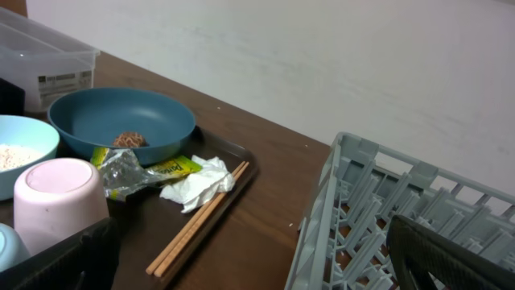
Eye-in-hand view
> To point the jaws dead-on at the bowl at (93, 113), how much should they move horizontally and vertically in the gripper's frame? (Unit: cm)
The gripper should go 27.0 cm to the left and 6.2 cm down.
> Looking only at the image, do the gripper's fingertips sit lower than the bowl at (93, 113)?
Yes.
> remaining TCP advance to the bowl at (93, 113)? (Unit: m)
Around 0.338 m to go.
